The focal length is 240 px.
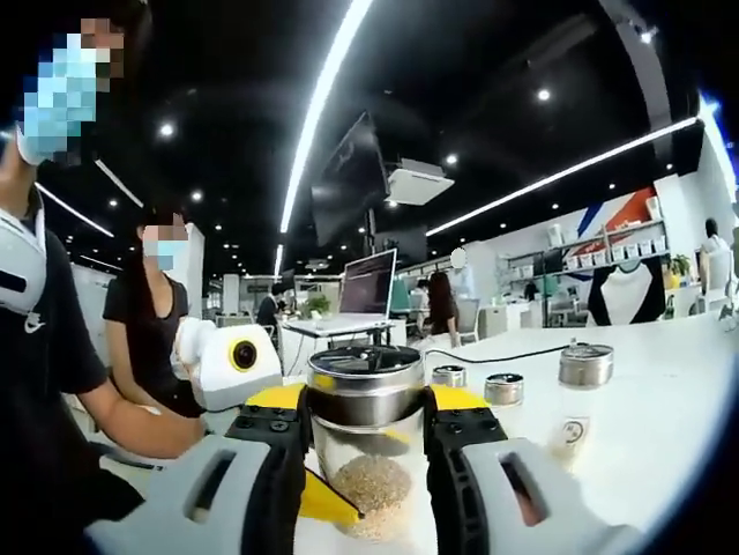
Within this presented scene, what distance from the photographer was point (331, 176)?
38.42 inches

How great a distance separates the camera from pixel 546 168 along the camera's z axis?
2998mm

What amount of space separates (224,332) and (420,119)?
3063mm

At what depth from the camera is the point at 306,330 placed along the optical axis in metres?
0.683

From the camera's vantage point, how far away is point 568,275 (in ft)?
11.939

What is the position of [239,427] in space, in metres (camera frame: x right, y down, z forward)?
(-0.041, 0.049, 0.060)

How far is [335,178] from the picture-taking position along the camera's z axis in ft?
3.105

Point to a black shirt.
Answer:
[144,330]

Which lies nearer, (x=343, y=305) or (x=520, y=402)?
(x=520, y=402)

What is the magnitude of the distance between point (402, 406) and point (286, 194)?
3651mm

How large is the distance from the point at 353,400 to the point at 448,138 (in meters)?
3.421

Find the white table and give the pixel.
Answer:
(658, 382)

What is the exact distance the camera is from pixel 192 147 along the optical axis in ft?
7.519

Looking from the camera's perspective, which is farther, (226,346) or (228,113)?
(228,113)

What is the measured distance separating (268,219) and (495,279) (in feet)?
17.752

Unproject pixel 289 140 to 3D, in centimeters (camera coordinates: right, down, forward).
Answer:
(-99.5, -174.8, 265.6)

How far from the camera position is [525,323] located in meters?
3.125

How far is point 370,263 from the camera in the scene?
924 mm

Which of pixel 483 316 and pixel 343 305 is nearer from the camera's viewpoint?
pixel 343 305

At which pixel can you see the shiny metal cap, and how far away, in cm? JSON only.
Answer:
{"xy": [367, 405], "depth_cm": 8.1}
